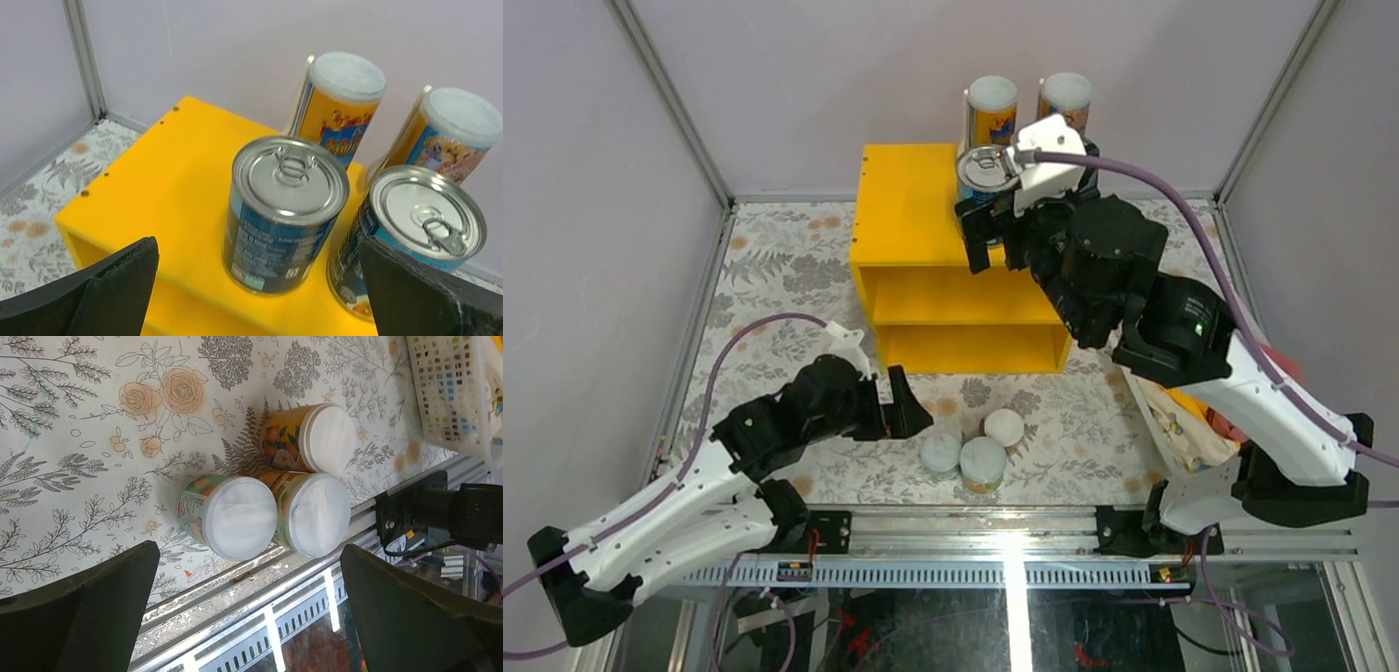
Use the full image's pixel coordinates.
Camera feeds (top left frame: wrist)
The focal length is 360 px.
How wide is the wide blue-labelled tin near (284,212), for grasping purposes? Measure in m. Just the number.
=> 0.078
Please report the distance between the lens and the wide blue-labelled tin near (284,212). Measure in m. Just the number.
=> 0.236
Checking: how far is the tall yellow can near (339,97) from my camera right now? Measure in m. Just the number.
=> 0.282
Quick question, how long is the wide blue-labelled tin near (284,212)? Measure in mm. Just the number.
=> 131
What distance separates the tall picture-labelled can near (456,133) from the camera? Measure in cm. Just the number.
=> 27.1
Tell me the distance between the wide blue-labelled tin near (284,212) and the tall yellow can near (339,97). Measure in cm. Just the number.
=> 11.1
